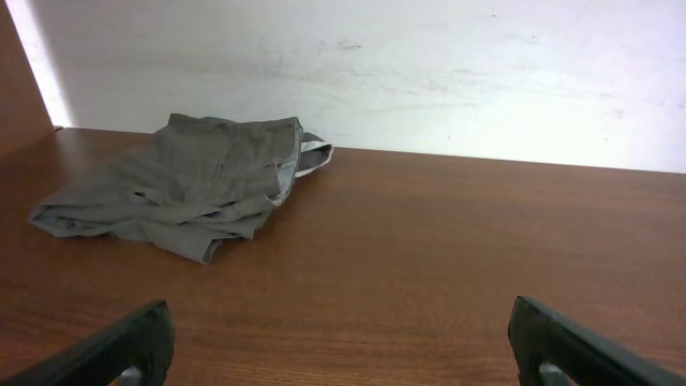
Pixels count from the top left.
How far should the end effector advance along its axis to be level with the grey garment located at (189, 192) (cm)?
Around 29.3 centimeters to go.
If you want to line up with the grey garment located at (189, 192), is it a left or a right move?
Going by the photo, left.
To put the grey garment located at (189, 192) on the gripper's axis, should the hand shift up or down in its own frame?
Shift down.
